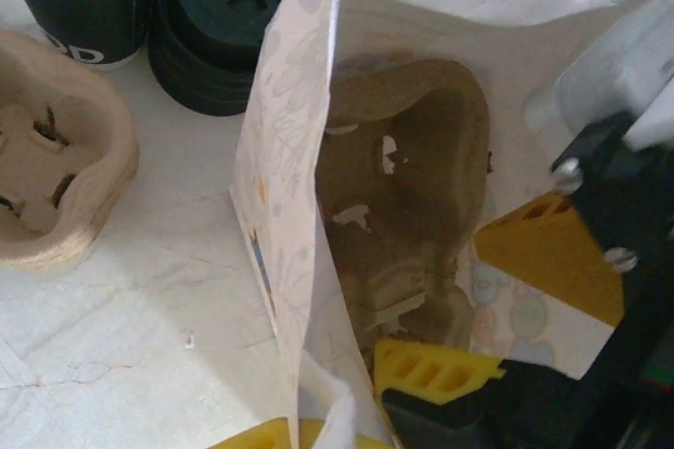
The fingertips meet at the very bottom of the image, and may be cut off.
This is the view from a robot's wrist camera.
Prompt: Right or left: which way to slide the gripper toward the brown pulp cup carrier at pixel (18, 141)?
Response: left

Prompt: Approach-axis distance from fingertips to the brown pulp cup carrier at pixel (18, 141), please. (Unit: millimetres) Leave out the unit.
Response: 207

